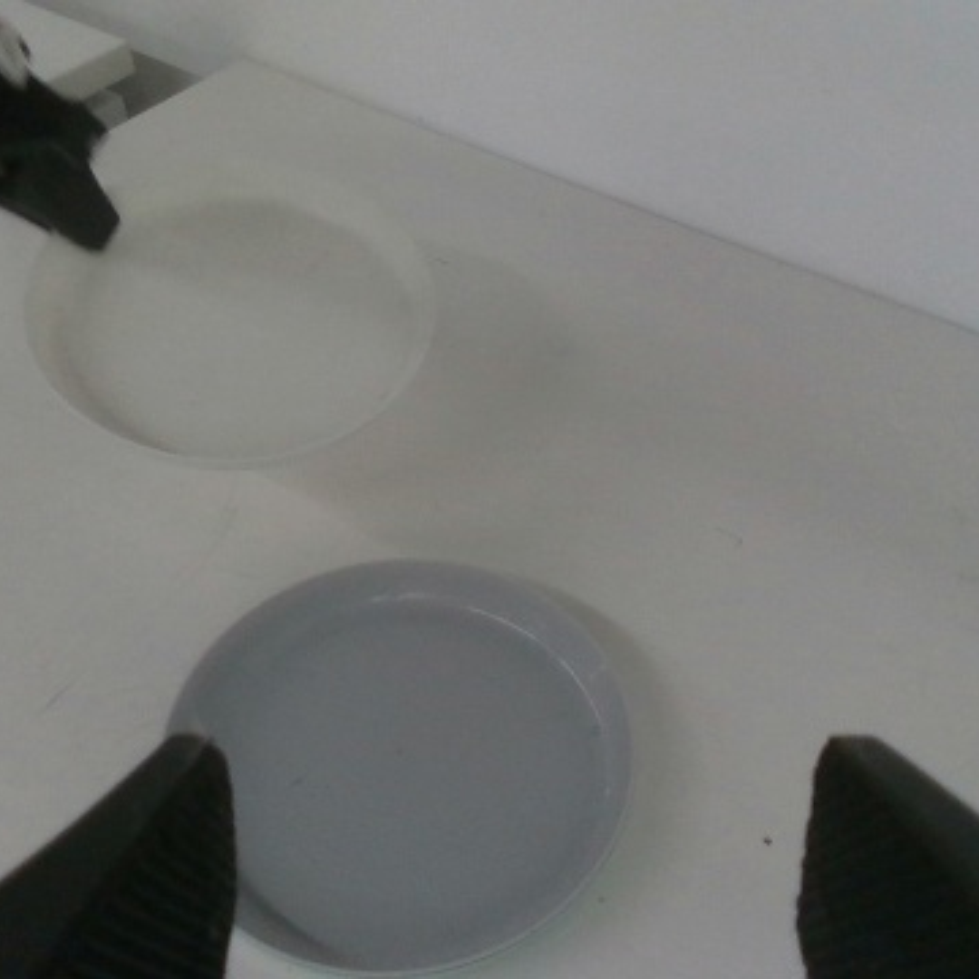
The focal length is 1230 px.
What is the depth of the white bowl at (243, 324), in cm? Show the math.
True size ~ 17.9 cm
Opposite edges: (42, 250), (419, 366)
Size in the image = sqrt((419 - 42)**2 + (366 - 250)**2) = 394 px
Depth = focal length * true size / size in the image = 1230 * 17.9 / 394 = 55.9 cm
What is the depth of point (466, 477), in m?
0.601
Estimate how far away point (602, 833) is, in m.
0.458
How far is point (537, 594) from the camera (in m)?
0.532
